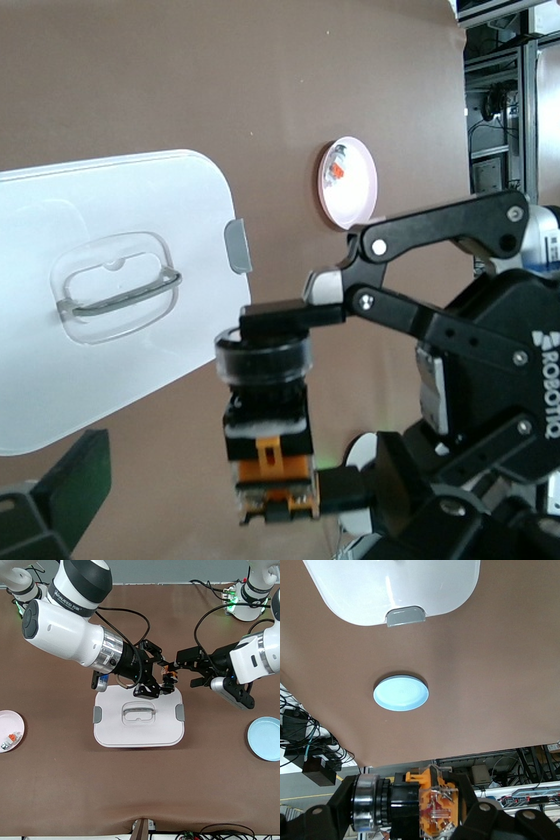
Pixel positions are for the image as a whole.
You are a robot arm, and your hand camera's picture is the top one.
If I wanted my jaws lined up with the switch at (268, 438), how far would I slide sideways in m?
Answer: 0.01 metres to the right.
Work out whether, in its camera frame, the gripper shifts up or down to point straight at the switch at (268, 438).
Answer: Up.
